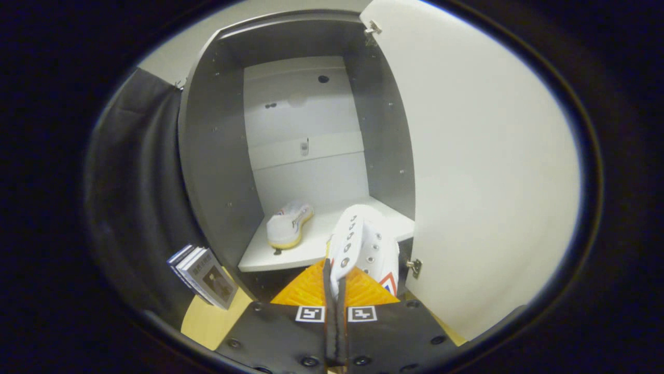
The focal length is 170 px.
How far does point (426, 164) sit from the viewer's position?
0.237 meters

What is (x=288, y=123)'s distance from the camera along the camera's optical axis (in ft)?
1.487

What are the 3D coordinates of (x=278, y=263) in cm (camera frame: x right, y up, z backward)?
(-9.3, -13.1, -24.5)

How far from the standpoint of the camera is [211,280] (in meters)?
0.378

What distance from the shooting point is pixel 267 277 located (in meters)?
0.354

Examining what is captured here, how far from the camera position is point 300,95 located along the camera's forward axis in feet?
1.435

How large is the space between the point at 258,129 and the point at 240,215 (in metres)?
0.301

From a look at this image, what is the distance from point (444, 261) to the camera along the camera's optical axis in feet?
0.718

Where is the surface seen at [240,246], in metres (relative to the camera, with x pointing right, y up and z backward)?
(-0.182, -0.115, -0.274)

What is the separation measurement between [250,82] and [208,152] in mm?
385

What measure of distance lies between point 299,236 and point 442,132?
11.95 inches

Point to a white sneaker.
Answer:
(363,246)

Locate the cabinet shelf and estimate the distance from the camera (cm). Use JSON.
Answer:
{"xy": [311, 244], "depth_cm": 29.7}

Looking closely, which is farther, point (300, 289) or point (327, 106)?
point (327, 106)

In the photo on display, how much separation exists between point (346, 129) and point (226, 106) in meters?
0.351

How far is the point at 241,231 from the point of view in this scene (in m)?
0.301

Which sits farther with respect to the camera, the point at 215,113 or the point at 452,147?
the point at 215,113

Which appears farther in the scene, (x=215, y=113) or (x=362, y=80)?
(x=362, y=80)

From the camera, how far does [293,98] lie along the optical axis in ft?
1.432
